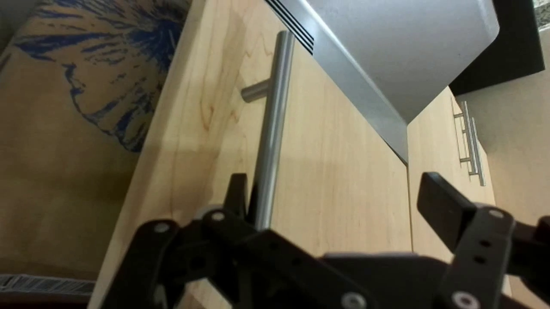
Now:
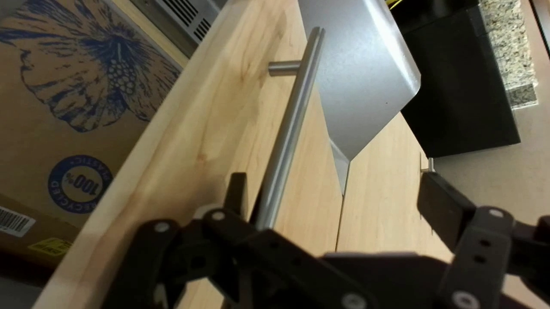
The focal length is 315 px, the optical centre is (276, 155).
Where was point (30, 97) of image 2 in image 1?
[92, 131]
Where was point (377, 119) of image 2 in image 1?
[445, 74]
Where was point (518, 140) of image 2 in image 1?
[542, 68]
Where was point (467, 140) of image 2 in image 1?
[487, 73]
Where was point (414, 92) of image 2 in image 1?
[492, 38]
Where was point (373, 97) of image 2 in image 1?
[445, 49]
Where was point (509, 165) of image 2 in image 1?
[532, 93]
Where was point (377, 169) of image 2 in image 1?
[426, 124]
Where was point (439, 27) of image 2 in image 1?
out of view
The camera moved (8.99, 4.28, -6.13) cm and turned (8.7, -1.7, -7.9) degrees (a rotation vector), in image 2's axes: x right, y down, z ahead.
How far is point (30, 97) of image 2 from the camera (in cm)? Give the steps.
Match in image 1: (92, 131)
Lens distortion: small
Corrected for the turn = (92, 131) rotated by (-8.7, 1.7, 7.9) degrees = (107, 155)
Disparity in x = 107 − 30 = 77 px
Pixels from centre = 107 − 276 = -169 px
Depth = (focal length × move right − pixels from centre × move ahead) ÷ disparity = (315 × 8.99 − (-169) × (-6.13)) ÷ 77 = (2831.85 − 1035.97) ÷ 77 = 1795.88 ÷ 77 = 23.3 cm
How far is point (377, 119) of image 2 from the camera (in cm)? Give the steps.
Match in image 1: (445, 74)
Lens distortion: small
Corrected for the turn = (445, 74) rotated by (-8.7, 1.7, 7.9) degrees = (460, 147)
Disparity in x = 460 − 377 = 83 px
Pixels from centre = 460 − 276 = 184 px
Depth = (focal length × move right − pixels from centre × move ahead) ÷ disparity = (315 × 8.99 − 184 × (-6.13)) ÷ 83 = (2831.85 − (-1127.92)) ÷ 83 = 3959.77 ÷ 83 = 47.7 cm
